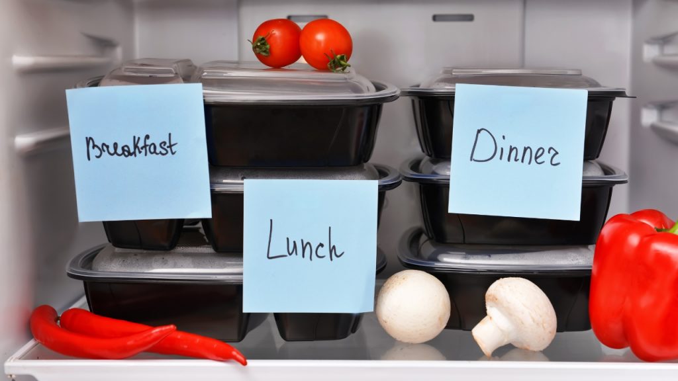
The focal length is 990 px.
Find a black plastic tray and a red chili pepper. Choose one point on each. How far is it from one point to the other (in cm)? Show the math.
Black plastic tray: pixel (512, 225), depth ~ 62.3 cm
Red chili pepper: pixel (163, 346), depth ~ 57.9 cm
Offset across the image ~ 22.4 cm
Depth offset = 62.3 - 57.9 = 4.4 cm
Straight-line distance = sqrt(offset across the image**2 + depth offset**2) = sqrt(22.4**2 + 4.4**2) = 22.8 cm
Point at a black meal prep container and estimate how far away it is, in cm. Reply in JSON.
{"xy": [444, 102], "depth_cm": 62.0}
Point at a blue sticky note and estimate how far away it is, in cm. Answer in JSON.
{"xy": [139, 153], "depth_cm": 58.8}
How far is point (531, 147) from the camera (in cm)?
59.9
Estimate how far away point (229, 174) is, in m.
0.606
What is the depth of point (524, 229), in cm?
62.3
